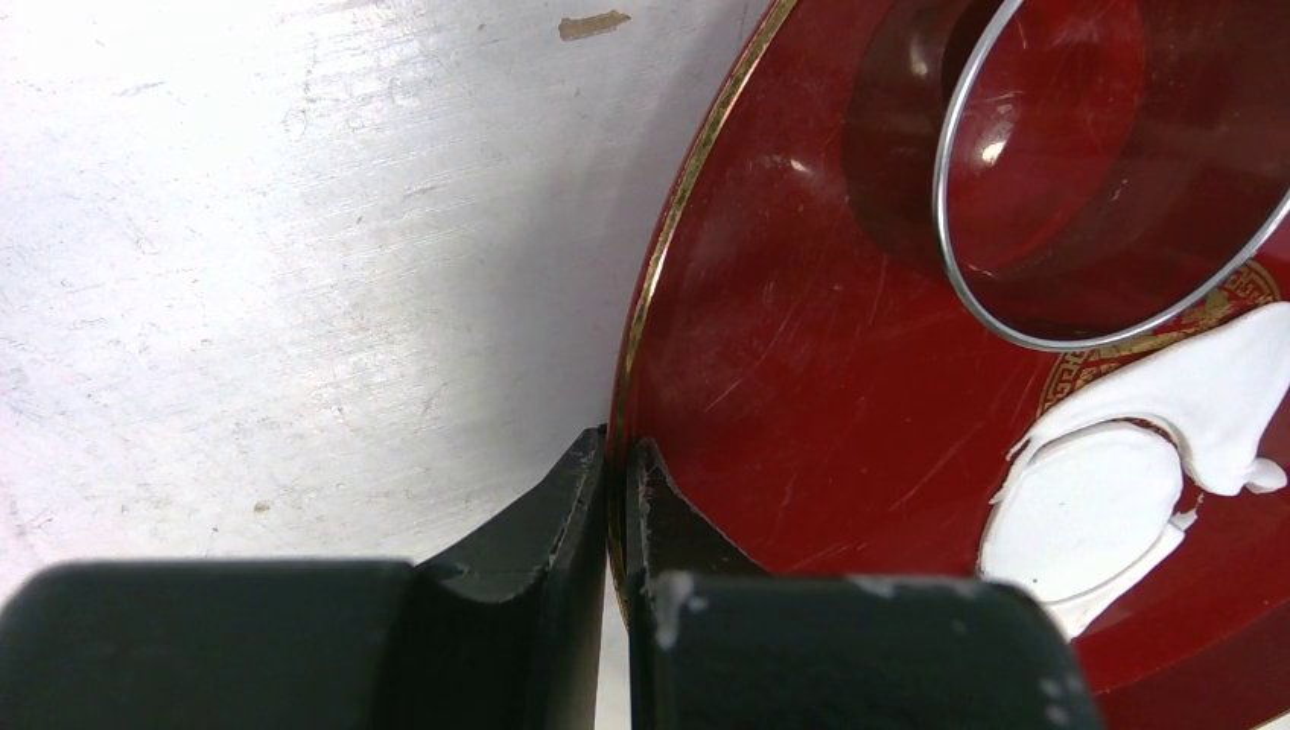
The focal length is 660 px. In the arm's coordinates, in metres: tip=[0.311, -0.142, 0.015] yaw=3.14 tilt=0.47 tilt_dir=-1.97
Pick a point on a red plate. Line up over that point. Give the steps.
Red plate: pixel (831, 402)
Spot straight below the gripper: (616, 441)
Gap right in the image ≈ 0.050 m
Gap up in the image ≈ 0.008 m
Image right, in the arm's axes = (cos(yaw), sin(yaw)) = (cos(3.14), sin(3.14)) = (-1.000, 0.002)
Image up, in the arm's axes = (-sin(yaw), cos(yaw)) = (-0.002, -1.000)
Move = gap right * image right + gap up * image up = 0.050 * (-1.000, 0.002) + 0.008 * (-0.002, -1.000) = (-0.050, -0.008) m
Goal = tip + move = (0.311, -0.142) + (-0.050, -0.008) = (0.261, -0.150) m
Distance to move = sqrt((-0.050)^2 + (-0.008)^2) = 0.051 m
Lined up already (within 0.02 m)? 0.051 >= 0.02, so no
